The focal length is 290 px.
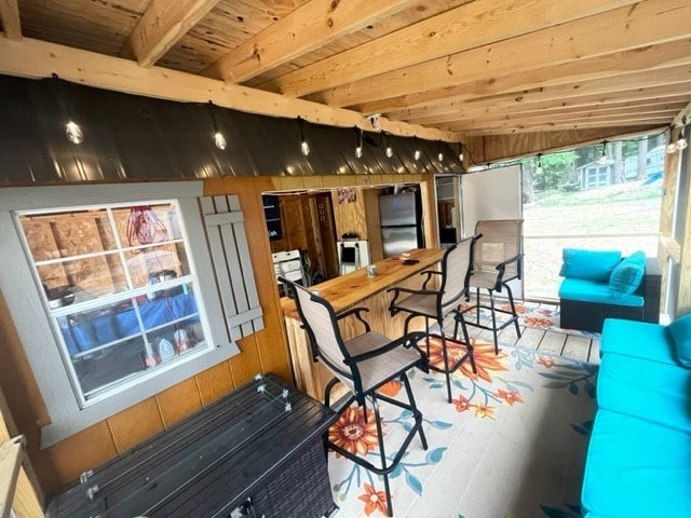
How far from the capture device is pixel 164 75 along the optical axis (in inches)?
58.6

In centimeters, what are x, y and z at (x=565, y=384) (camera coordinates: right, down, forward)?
(189, 108, 248)

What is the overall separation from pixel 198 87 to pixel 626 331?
3.44m

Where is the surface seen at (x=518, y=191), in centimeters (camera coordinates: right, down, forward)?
(229, -89, 383)

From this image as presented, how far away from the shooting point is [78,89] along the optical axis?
1288mm

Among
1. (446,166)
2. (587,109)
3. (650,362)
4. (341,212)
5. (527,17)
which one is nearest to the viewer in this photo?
(527,17)

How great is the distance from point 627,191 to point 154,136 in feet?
16.6

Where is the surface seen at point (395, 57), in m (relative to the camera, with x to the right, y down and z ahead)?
(0.25, -1.01, 1.45)

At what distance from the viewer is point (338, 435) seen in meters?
2.22

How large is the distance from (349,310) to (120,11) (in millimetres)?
1922

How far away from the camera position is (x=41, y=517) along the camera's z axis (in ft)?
3.48

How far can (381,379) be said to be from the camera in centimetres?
161

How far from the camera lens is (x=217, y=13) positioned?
1156 millimetres

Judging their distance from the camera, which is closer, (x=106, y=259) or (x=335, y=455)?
(x=106, y=259)

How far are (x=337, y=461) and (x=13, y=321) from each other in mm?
1953

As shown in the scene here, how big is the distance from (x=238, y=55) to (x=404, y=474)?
2.62m

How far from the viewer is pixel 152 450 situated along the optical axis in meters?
1.48

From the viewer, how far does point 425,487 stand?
175 cm

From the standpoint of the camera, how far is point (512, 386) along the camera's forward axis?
2512 mm

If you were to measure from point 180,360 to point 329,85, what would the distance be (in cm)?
186

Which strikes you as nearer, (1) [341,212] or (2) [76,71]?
(2) [76,71]

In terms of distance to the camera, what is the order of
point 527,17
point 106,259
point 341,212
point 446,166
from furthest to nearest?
1. point 341,212
2. point 446,166
3. point 106,259
4. point 527,17
